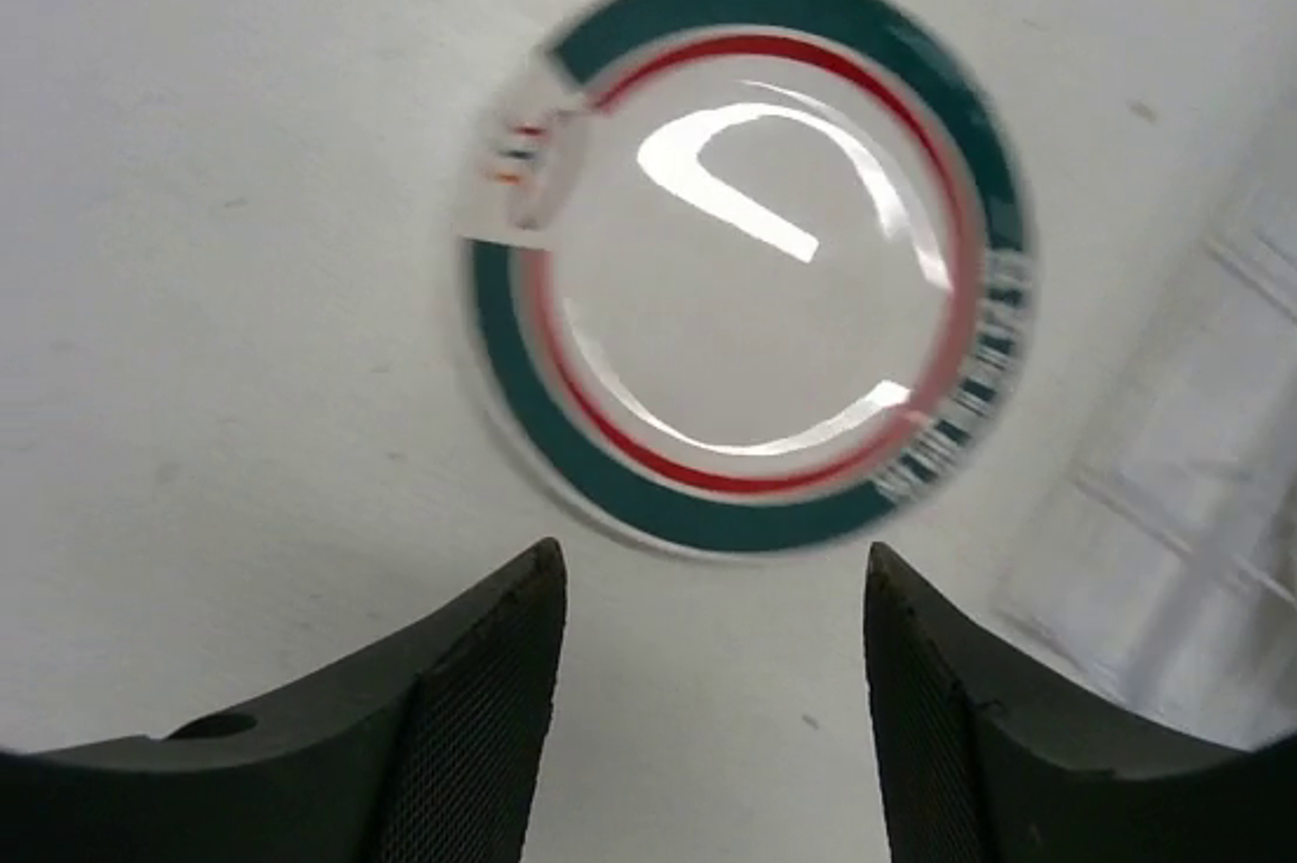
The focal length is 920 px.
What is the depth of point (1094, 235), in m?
0.360
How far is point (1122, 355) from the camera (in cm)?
36.9
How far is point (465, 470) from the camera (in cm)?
31.6
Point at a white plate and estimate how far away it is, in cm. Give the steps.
Location: (747, 259)
Edges: (471, 308), (1018, 208)
Span in pixels = √((1018 − 471)² + (308 − 208)²) = 556 px
Actual span ≈ 20.2 cm
Distance from the camera = focal length × actual span / span in pixels = 920 × 20.2 / 556 = 33.4 cm
